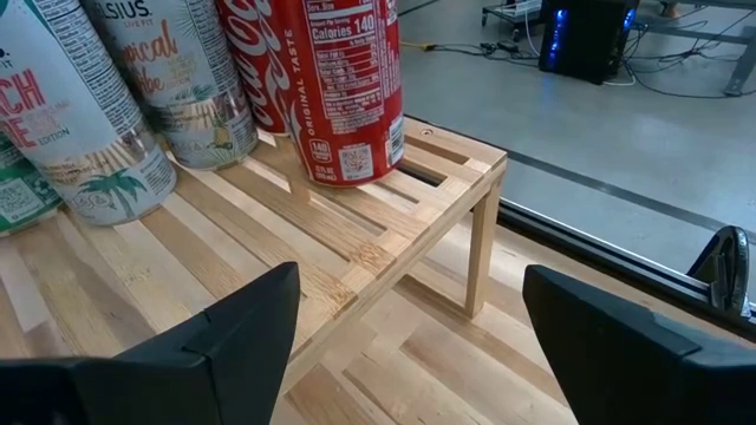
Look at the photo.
The green can located at <30, 201> lies ahead of the gripper tips, along the gripper axis, by 0.099 metres.
Seen from the camera, the red can located at <334, 46> lies at a depth of 0.165 metres.
Relative to where the gripper currently aims, the red can located at <334, 46> lies 0.032 metres left and 0.065 metres up.
The left/right gap between the gripper fingers and the green can located at <30, 201> measures 0.204 metres left.
